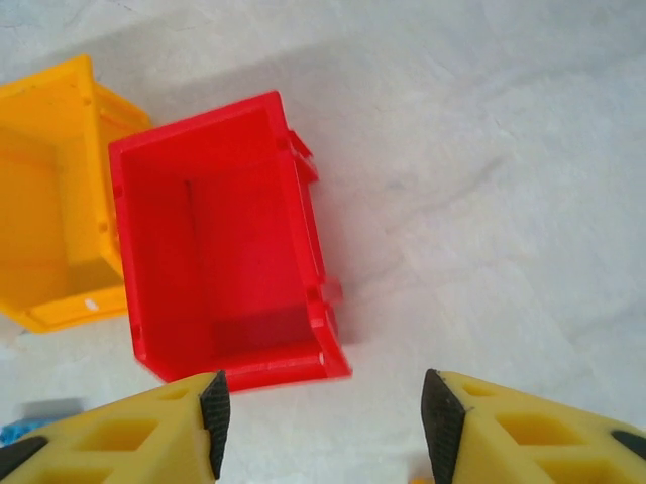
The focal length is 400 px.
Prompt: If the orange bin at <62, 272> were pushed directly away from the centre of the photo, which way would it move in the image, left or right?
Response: Left

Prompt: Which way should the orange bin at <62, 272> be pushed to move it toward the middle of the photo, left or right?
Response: Right

